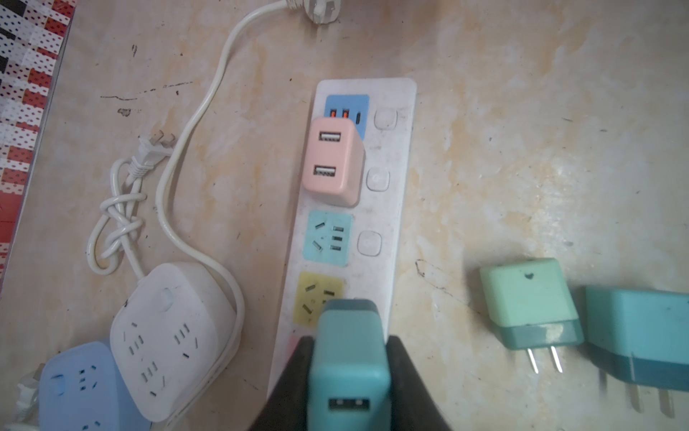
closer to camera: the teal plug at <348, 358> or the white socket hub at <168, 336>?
Out of the teal plug at <348, 358> and the white socket hub at <168, 336>, closest to the camera is the teal plug.
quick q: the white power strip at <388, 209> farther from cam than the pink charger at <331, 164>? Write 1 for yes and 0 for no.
1
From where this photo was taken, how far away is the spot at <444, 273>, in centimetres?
Looking through the camera, the spot at <444, 273> is about 17.8 centimetres away.
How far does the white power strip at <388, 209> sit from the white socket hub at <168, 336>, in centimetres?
The white socket hub at <168, 336> and the white power strip at <388, 209> sit about 20.2 centimetres from each other.
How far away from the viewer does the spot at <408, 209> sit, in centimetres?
The distance from the camera to the spot at <408, 209> is 19.0 centimetres.
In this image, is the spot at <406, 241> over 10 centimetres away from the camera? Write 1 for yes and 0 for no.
1
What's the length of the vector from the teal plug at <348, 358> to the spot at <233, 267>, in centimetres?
The vector from the teal plug at <348, 358> to the spot at <233, 267> has a length of 18.4 centimetres.
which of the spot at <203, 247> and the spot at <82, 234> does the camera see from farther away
In terms of distance to the camera, between the spot at <203, 247> and the spot at <82, 234> the larger belongs to the spot at <82, 234>.
